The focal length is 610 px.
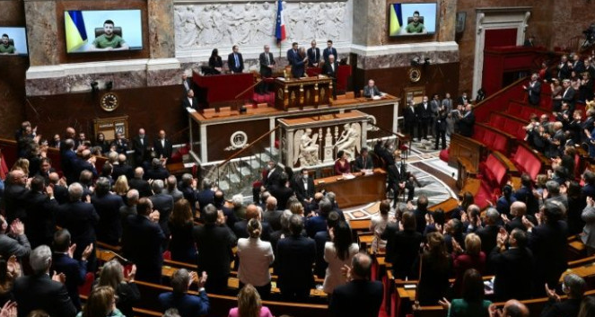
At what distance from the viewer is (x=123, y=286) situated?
4440 mm

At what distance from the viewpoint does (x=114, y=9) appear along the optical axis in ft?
43.6

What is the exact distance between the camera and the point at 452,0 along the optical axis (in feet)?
56.6

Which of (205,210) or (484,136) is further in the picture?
(484,136)

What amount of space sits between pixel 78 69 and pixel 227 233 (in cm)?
884

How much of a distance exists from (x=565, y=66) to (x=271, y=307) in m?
12.8

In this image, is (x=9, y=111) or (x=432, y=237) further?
(x=9, y=111)

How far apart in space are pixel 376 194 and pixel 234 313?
26.2 ft

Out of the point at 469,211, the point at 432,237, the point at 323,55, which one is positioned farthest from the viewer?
the point at 323,55

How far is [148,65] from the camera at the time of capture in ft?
45.3

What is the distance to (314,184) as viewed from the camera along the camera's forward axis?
36.9 ft

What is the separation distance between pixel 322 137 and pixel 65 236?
847 centimetres

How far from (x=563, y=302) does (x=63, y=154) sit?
7.27 metres

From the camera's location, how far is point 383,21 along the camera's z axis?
16.5 m

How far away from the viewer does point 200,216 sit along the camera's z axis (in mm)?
8139

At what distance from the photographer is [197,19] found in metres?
14.6

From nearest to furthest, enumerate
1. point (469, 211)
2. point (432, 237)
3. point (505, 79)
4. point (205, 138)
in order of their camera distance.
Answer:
point (432, 237) → point (469, 211) → point (205, 138) → point (505, 79)

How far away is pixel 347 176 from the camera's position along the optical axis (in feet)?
38.4

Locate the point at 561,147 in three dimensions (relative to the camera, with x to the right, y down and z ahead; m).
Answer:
(4.86, -0.20, 11.32)

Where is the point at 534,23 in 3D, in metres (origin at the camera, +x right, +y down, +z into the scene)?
(7.46, -4.24, 19.35)

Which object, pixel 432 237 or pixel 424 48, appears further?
pixel 424 48

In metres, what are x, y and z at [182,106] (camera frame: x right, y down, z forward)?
(-2.68, -1.21, 14.33)

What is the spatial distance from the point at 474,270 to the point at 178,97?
1095cm
